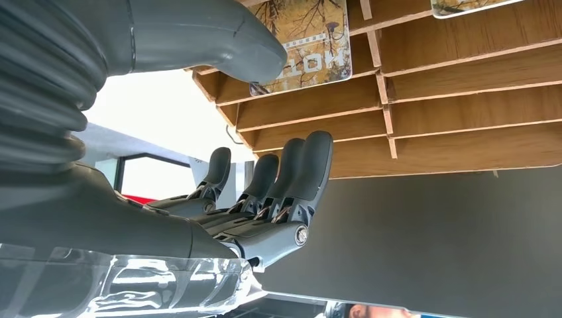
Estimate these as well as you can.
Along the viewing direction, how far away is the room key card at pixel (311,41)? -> It's 138 millimetres away.
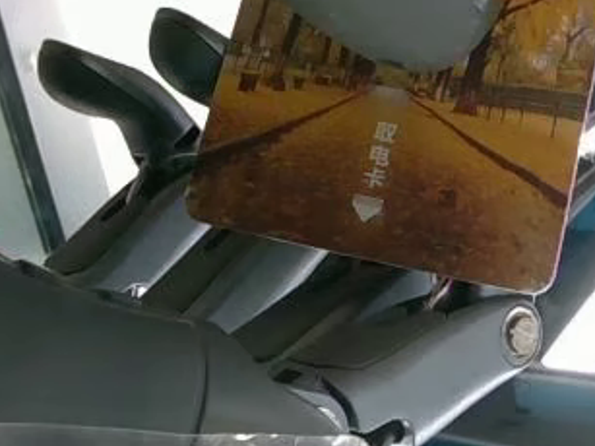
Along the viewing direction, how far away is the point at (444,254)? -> It's 126 millimetres away.
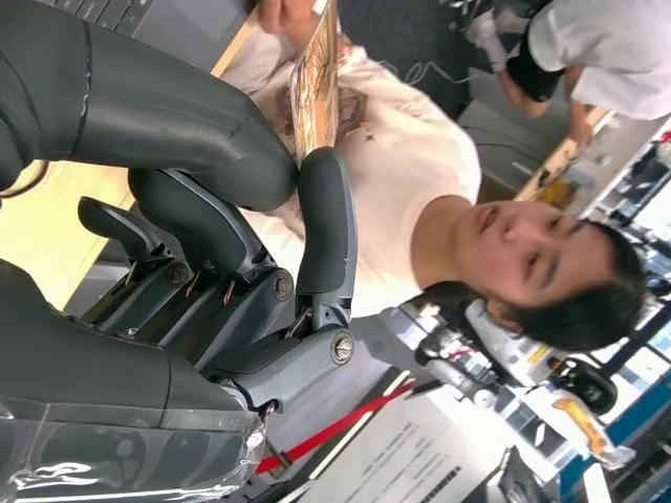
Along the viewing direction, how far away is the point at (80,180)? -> It's 508 millimetres away.
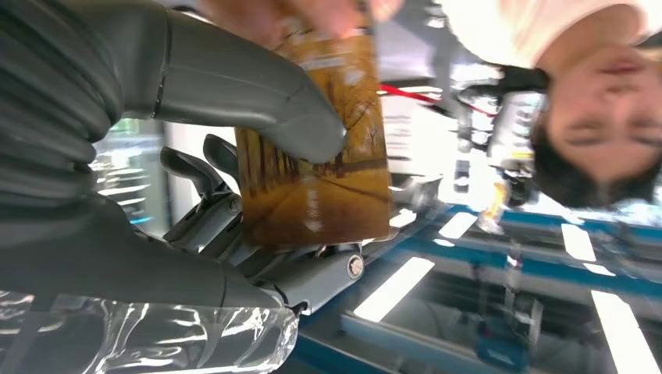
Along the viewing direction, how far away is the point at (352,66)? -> It's 130 millimetres away.
